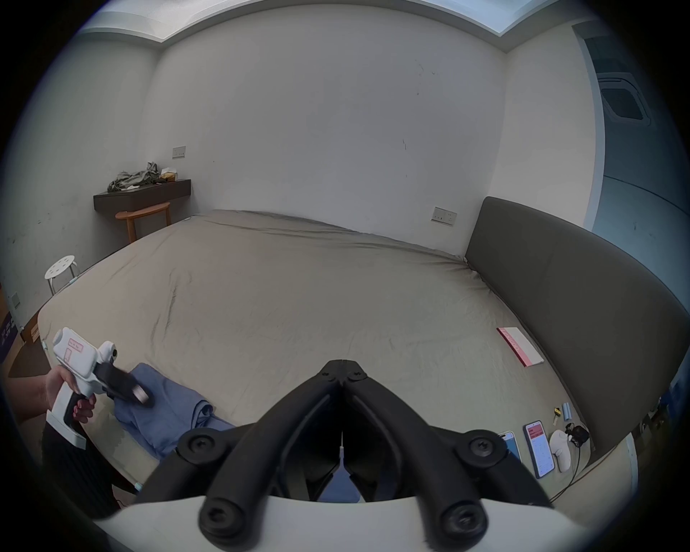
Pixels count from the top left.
Query: Is point (387, 193) farther from the camera than point (362, 273), or is it the other way around?
Result: point (387, 193)
Query: How far are point (332, 149) and point (362, 273) from each other in cm? Just the number.
Result: 86.7
Query: Tell which is farther away: point (211, 274) or point (332, 149).
Result: point (332, 149)
Query: Could you estimate how far point (453, 163) is from the camera in cm? Just the number.
Result: 109.9
